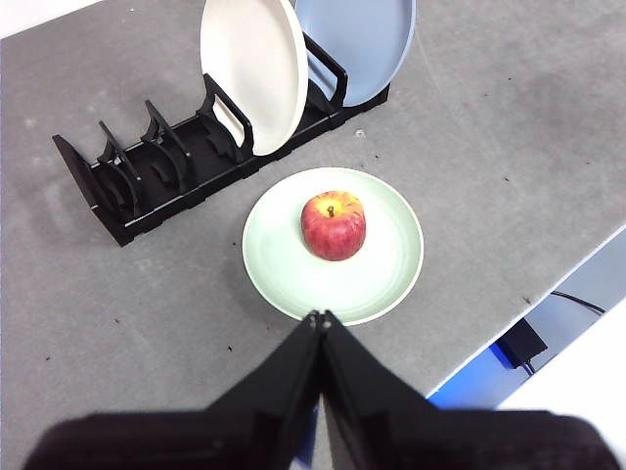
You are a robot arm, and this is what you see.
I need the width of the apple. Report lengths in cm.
6.8
